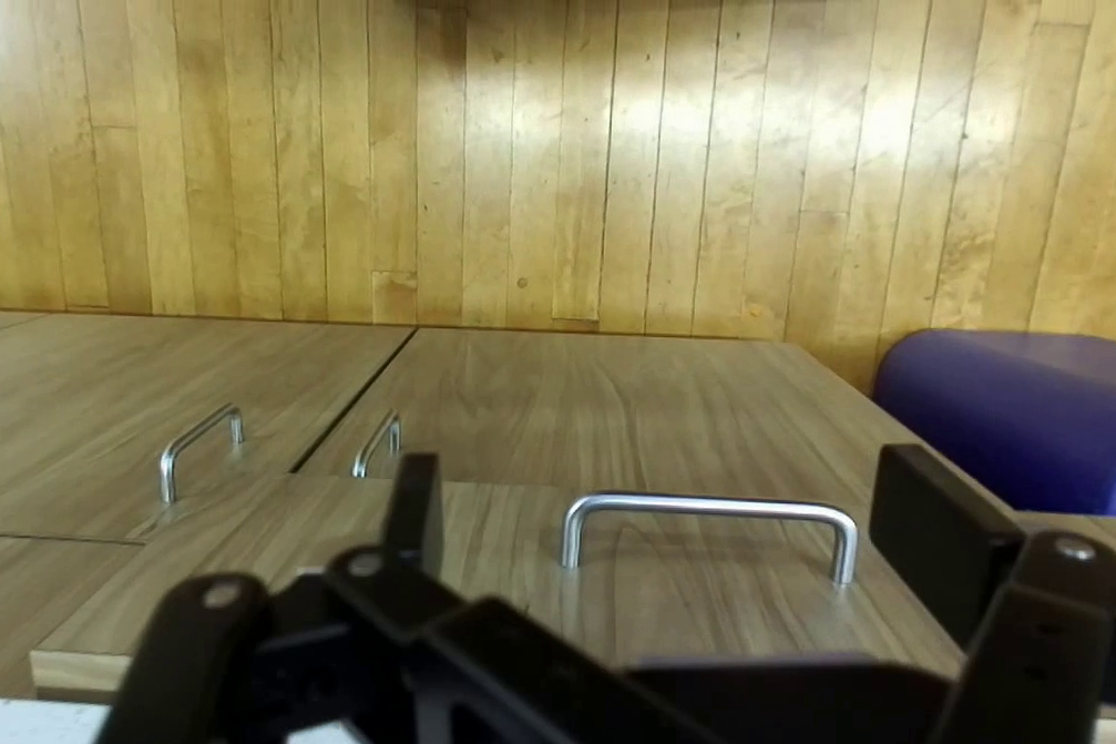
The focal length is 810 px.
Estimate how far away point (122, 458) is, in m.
0.517
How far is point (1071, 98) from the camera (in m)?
0.920
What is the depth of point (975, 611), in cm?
12.6
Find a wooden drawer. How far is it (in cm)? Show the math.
Pixel: (545, 408)
Edge pixels: (364, 395), (911, 435)
Apparent span = √((911 − 364)² + (435 − 395)²) = 548 px
Actual span ≈ 43.3 cm
Distance = focal length × actual span ÷ apparent span = 810 × 43.3 ÷ 548 = 64.0 cm
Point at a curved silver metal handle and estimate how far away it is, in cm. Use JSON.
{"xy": [761, 508], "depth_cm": 32.8}
